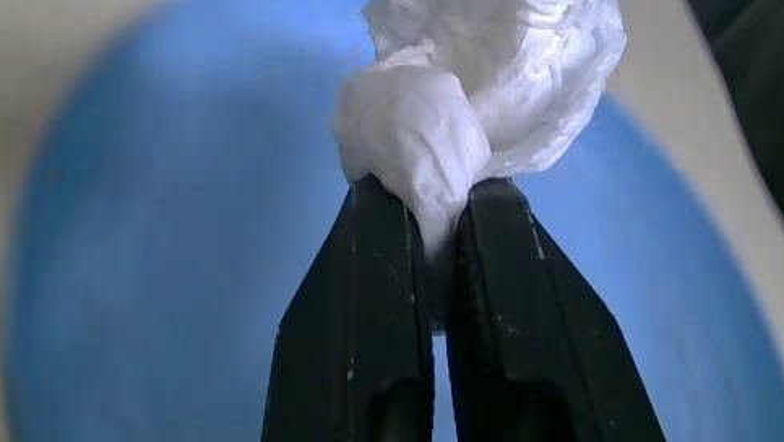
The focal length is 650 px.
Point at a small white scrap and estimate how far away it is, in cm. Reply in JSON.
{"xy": [495, 54], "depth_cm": 9.5}
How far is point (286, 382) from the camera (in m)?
0.061
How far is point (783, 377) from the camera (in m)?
0.185
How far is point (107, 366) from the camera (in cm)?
12.6
